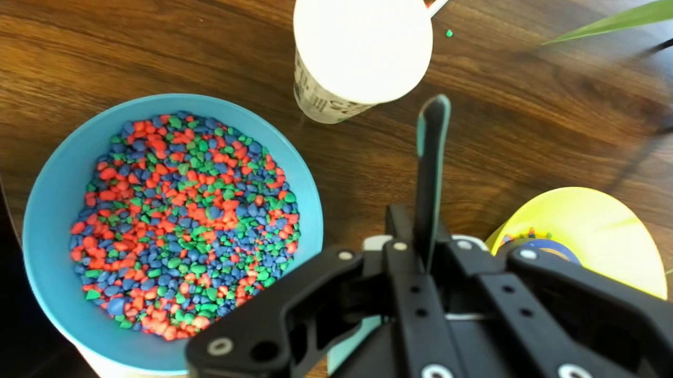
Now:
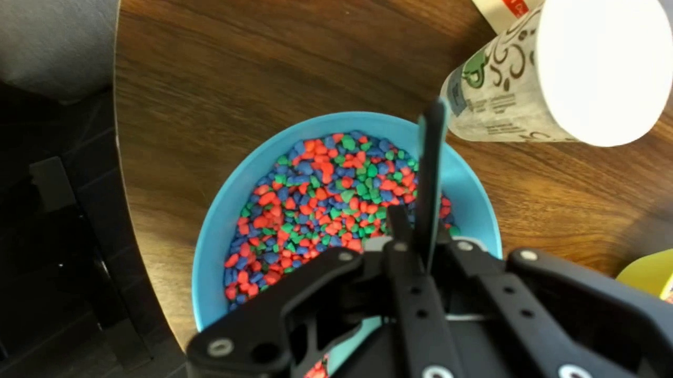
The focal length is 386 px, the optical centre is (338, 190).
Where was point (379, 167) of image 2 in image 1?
[209, 142]
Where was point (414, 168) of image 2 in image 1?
[246, 142]
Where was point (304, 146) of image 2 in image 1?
[132, 126]
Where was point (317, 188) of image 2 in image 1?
[156, 163]
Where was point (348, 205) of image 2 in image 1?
[187, 177]
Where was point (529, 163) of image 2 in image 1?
[388, 141]
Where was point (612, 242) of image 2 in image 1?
[481, 210]
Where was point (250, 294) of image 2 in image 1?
[98, 257]
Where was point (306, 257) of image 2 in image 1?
[159, 227]
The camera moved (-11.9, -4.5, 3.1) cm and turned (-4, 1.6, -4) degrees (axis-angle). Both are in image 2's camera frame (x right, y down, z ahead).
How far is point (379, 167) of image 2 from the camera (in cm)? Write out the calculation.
Same point in image 1: (209, 142)
Lens distortion: small
Corrected for the turn = (209, 142) rotated by (4, -1.6, 4) degrees = (200, 104)
Parallax in x = 200 − 379 = -179 px
Pixels from centre = 200 − 338 = -138 px
Depth = (focal length × move right − pixels from centre × move ahead) ÷ parallax = (386 × (-11.9) − (-138) × 3.1) ÷ (-179) = (-4593.4 − (-427.8)) ÷ (-179) = -4165.6 ÷ (-179) = 23.3 cm
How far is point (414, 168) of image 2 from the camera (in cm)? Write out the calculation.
Same point in image 1: (246, 142)
Lens distortion: small
Corrected for the turn = (246, 142) rotated by (4, -1.6, 4) degrees = (238, 107)
Parallax in x = 238 − 414 = -176 px
Pixels from centre = 238 − 338 = -100 px
Depth = (focal length × move right − pixels from centre × move ahead) ÷ parallax = (386 × (-11.9) − (-100) × 3.1) ÷ (-176) = (-4593.4 − (-310)) ÷ (-176) = -4283.4 ÷ (-176) = 24.3 cm
